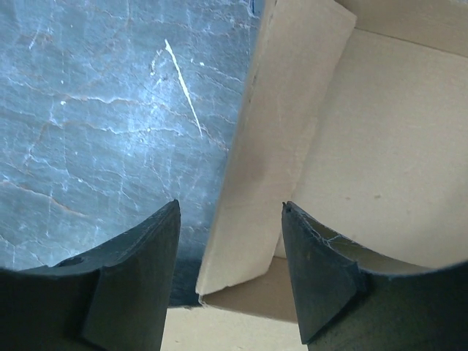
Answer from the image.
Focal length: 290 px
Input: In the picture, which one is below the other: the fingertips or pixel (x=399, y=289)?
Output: pixel (x=399, y=289)
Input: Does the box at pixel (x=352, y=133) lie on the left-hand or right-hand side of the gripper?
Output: right
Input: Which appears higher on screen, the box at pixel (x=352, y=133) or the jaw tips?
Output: the box at pixel (x=352, y=133)
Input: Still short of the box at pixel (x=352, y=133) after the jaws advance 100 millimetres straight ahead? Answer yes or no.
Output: no
